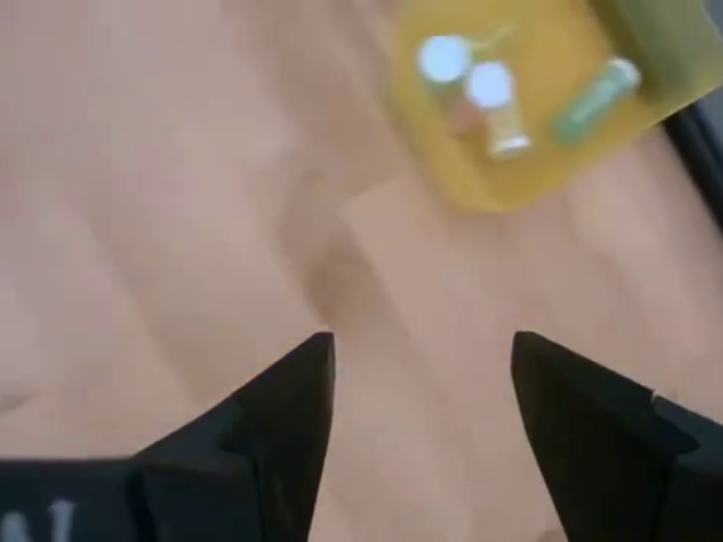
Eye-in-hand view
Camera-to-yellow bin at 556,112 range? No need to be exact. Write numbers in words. thirty-four centimetres
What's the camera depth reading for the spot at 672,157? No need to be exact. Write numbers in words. thirty-seven centimetres
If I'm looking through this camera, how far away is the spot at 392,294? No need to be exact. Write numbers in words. thirty-three centimetres
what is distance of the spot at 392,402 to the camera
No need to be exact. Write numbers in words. thirty-two centimetres
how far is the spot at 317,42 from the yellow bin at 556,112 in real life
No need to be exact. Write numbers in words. seventeen centimetres
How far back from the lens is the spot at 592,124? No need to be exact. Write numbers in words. thirty-three centimetres
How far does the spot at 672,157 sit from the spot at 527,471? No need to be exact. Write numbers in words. twenty-six centimetres
